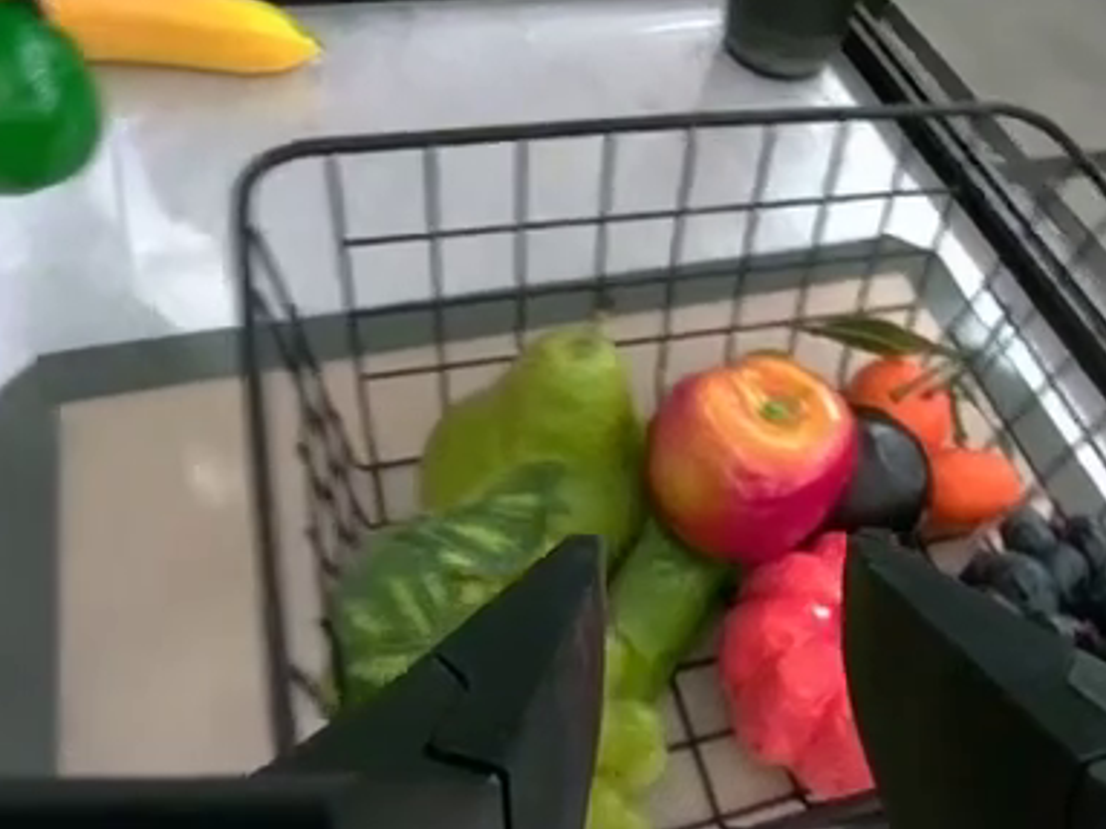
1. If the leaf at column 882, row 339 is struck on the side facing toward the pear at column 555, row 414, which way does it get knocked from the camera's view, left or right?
right
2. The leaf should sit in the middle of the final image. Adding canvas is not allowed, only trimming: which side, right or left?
left
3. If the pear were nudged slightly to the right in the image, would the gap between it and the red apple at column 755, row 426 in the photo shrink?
yes
